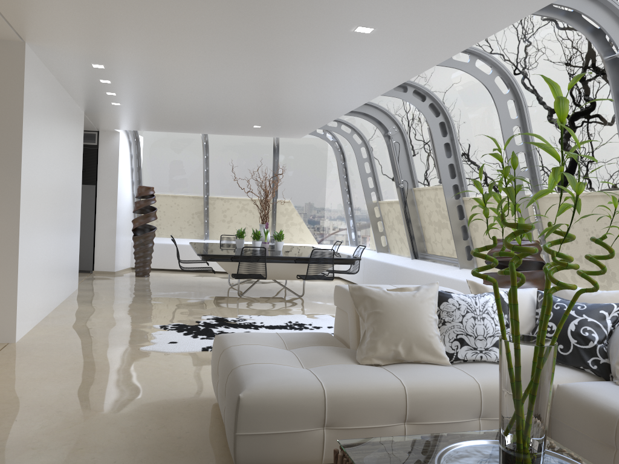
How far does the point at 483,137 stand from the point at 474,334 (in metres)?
4.05

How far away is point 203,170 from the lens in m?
11.7

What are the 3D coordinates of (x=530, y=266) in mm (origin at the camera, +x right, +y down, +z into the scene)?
(2251, 354, 5462)

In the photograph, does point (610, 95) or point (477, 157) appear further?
point (477, 157)

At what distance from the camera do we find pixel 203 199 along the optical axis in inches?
478

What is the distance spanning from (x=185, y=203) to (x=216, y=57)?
23.5 feet

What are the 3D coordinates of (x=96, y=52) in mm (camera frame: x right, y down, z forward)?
(-2136, -1797, 5373)

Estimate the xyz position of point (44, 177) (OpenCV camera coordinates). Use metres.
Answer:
(-3.04, -0.63, 6.14)

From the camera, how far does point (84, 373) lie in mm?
4352

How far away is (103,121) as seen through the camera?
9.59 metres

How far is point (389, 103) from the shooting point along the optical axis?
27.3 ft

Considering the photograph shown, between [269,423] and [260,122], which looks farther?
[260,122]

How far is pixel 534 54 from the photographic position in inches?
210

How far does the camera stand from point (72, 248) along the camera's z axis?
8.18m

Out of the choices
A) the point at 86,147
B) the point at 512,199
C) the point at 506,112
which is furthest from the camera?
the point at 86,147

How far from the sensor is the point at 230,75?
600 centimetres

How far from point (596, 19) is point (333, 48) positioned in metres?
2.14

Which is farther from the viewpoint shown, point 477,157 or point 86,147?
point 86,147

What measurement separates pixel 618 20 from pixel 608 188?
1.56 meters

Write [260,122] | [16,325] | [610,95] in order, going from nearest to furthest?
[610,95]
[16,325]
[260,122]

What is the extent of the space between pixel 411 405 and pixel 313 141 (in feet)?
30.4

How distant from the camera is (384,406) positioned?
2.85m

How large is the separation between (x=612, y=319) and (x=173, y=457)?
279 centimetres
